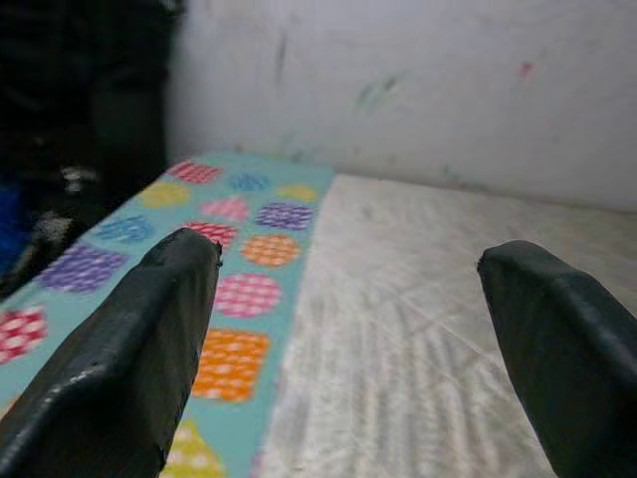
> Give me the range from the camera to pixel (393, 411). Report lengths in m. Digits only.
0.536
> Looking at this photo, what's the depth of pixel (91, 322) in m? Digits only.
0.062
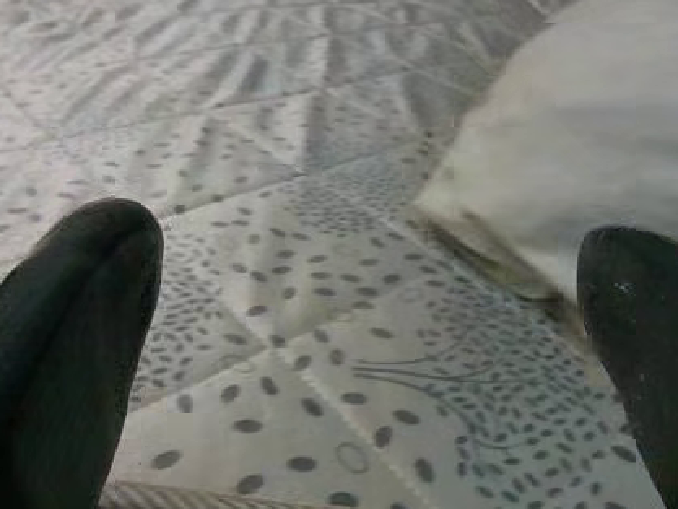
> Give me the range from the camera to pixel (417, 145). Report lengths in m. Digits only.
0.414
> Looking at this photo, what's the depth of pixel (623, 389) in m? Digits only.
0.092
